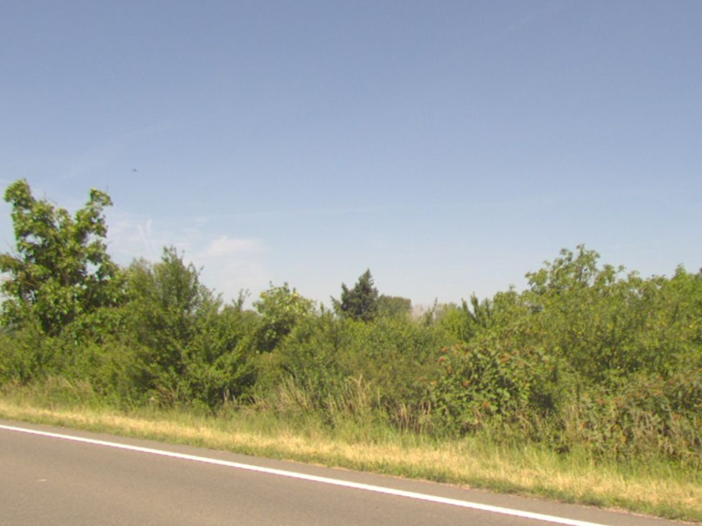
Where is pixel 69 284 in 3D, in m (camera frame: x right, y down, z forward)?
(-8.24, 0.64, 22.93)

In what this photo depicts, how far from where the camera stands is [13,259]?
23.1 meters

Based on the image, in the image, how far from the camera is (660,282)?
37.2 m

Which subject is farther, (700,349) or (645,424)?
(700,349)

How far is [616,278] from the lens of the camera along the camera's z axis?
3909 cm

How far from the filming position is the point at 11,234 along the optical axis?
22142 mm

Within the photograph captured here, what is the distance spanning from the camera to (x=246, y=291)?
15.7 metres

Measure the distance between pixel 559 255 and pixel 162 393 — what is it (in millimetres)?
28273

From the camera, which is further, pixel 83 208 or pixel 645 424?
pixel 83 208

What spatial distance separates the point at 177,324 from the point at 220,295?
102 centimetres

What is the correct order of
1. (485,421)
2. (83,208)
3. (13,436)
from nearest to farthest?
1. (485,421)
2. (13,436)
3. (83,208)

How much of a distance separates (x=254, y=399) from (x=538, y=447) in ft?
22.6

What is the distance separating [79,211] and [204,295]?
9.07 meters

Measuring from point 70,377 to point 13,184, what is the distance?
25.4 ft

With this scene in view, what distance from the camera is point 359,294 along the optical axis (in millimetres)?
75100

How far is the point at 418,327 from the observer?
565 inches

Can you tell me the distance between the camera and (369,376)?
41.8 ft

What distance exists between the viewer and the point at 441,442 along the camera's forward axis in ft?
34.3

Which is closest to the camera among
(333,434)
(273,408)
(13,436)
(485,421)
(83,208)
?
(485,421)

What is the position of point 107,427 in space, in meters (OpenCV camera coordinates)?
(-3.94, 2.61, 12.47)

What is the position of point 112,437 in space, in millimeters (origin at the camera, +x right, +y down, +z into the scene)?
(-3439, 2468, 11090)

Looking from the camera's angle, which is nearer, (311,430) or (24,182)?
(311,430)

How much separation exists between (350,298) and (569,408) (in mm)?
65583
